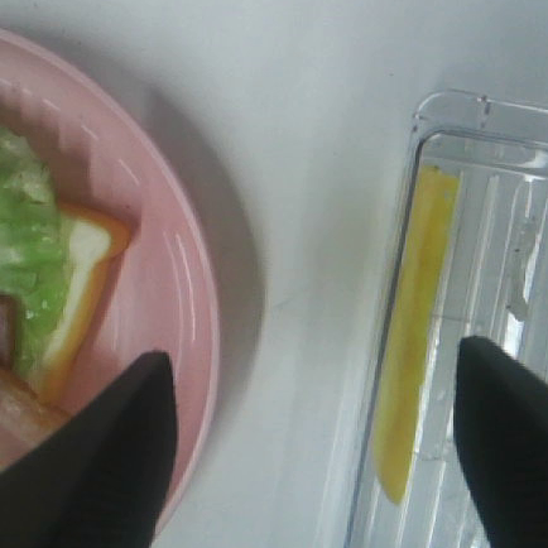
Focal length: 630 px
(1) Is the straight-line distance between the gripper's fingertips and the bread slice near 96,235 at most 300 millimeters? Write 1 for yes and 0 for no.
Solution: 1
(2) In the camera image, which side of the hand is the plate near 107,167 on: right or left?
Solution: left
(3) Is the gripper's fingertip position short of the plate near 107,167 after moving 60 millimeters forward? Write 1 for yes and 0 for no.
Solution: 1
